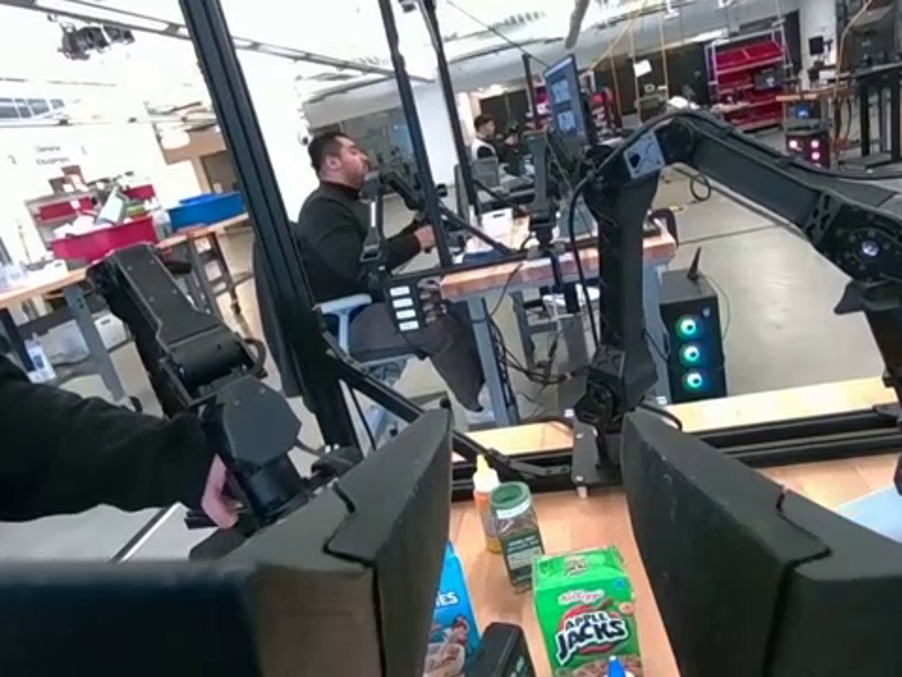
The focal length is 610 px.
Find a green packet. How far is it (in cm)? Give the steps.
Position in the image: (583, 583)
Endpoints: (540, 621), (633, 610)
Size in pixels = sqrt((633 - 540)**2 + (621 - 610)**2) = 94 px
Real size ~ 7.3 cm
Depth = focal length * real size / size in pixels = 610 * 7.3 / 94 = 47.4 cm
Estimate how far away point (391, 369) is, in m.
2.657
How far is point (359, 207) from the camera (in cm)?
244.1
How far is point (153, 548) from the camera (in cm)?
253.0
